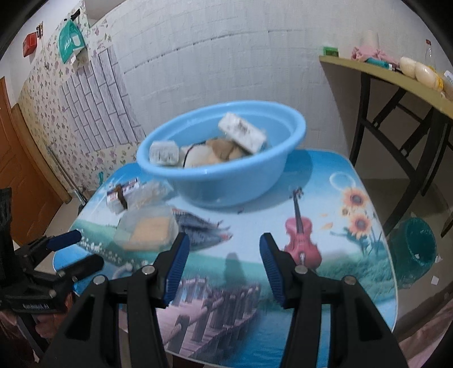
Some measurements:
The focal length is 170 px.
Planning a pinch grasp: is the box narrower than the 1 cm finger gap?
Answer: no
Length of the box (centimeters)?
Answer: Roughly 5.0 cm.
